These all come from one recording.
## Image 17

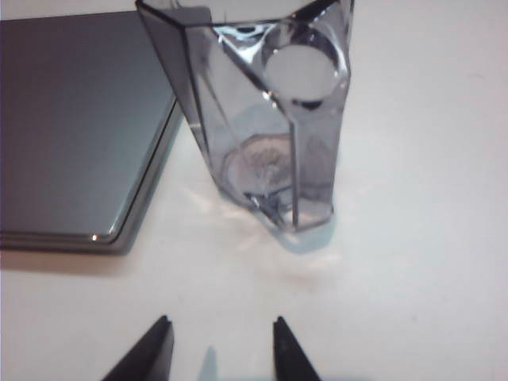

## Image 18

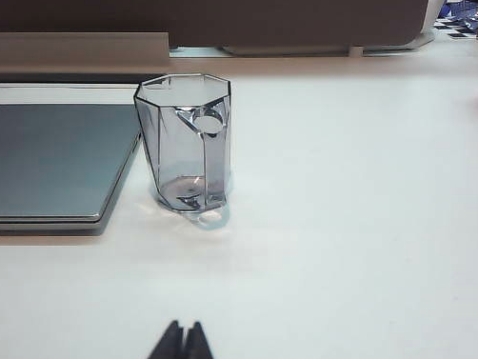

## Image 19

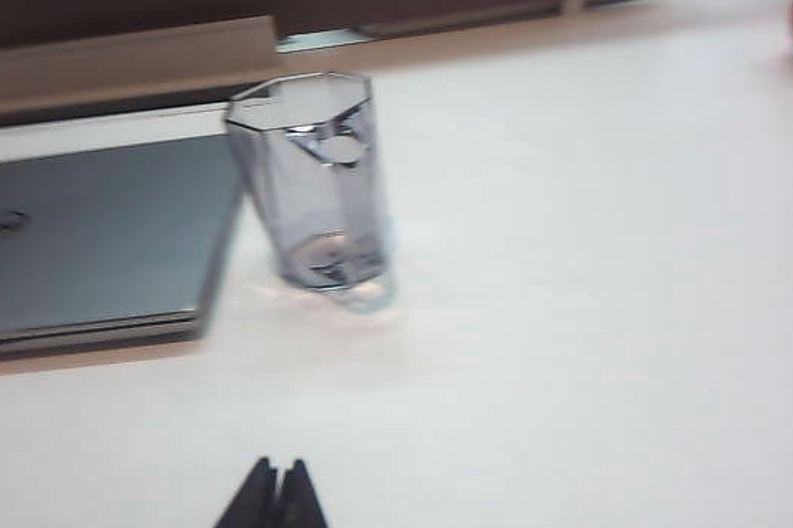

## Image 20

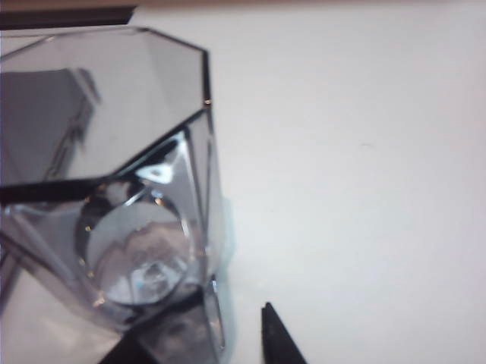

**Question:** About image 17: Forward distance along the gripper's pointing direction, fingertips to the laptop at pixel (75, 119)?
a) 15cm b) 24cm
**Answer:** a

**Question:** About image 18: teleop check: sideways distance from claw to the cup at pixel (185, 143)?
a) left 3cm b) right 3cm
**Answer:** a

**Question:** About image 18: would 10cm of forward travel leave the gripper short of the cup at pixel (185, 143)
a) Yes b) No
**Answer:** a

